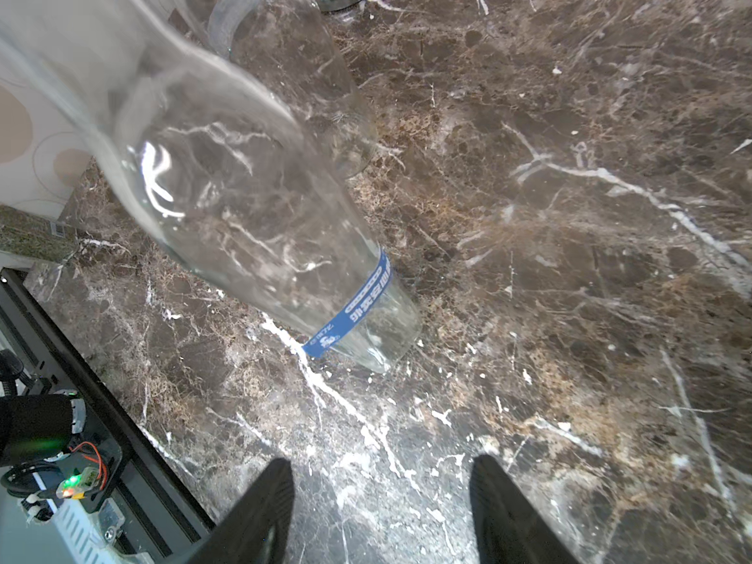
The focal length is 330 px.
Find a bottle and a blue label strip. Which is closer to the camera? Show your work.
Bottle: at (10, 230), depth ≈ 38.8 cm
Blue label strip: at (368, 295), depth ≈ 16.5 cm
Compare the depths: 16.5 < 38.8
Closer to the camera: blue label strip
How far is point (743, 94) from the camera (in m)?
0.222
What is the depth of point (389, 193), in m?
0.300
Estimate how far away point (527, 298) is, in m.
0.242
